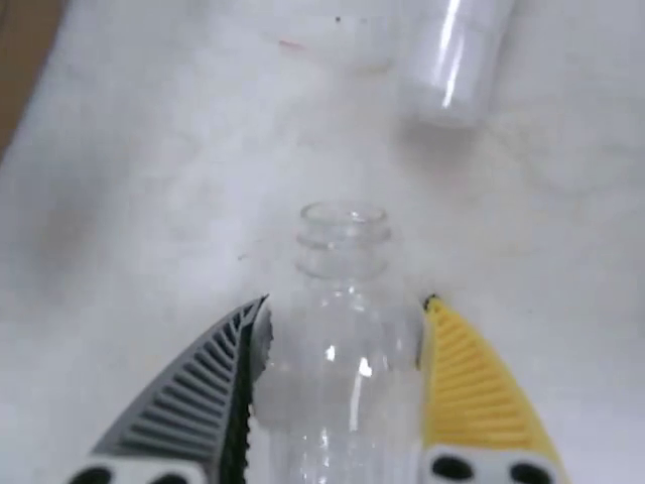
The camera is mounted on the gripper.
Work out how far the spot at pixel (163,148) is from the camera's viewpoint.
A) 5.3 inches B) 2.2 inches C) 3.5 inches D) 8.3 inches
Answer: A
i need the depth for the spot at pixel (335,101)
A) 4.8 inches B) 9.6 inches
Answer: A
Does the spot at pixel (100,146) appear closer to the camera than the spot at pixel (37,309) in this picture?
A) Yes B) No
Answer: A
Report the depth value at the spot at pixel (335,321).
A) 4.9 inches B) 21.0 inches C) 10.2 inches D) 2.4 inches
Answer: A
